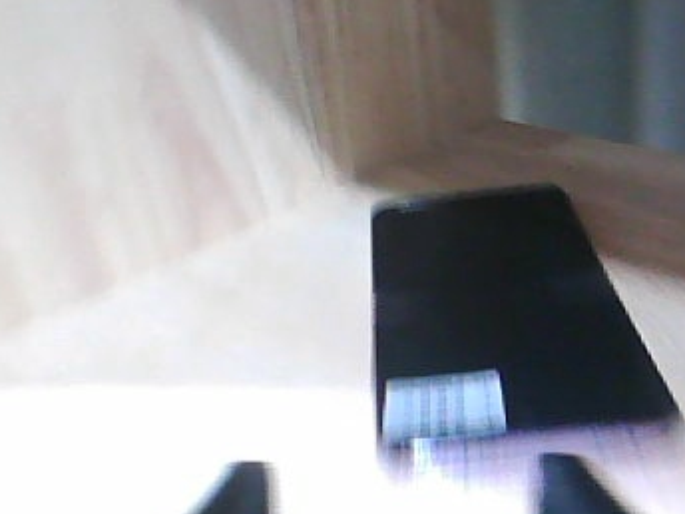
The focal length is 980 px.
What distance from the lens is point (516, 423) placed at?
252 millimetres

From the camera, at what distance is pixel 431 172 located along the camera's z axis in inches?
17.13

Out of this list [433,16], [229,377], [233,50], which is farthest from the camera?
[433,16]

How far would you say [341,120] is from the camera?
41.5 centimetres

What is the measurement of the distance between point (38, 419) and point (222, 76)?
0.14m

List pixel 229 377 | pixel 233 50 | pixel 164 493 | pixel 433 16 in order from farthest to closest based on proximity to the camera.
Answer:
pixel 433 16
pixel 233 50
pixel 229 377
pixel 164 493

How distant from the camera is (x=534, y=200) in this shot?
1.253 feet

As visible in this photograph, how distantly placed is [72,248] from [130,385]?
64 millimetres

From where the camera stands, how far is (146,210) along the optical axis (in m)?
0.36

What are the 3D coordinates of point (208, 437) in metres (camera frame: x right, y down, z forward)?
(-0.038, 0.051, 0.282)

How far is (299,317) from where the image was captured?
1.101 feet

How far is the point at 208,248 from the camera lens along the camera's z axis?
386mm

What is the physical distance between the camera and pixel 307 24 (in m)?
0.39

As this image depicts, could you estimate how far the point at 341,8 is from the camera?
0.40 meters

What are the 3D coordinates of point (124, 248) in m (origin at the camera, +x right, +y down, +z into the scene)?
(-0.079, -0.003, 0.362)

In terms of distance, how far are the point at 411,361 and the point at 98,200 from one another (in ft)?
0.44

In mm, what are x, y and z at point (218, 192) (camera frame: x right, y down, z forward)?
(-48, -25, 383)

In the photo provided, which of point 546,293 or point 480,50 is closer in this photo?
point 546,293

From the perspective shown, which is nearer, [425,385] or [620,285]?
[425,385]

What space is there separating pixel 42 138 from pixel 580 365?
0.623 feet

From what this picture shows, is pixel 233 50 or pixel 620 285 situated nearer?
pixel 620 285

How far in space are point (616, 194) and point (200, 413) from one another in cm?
19.4

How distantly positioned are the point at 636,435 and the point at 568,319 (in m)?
0.06
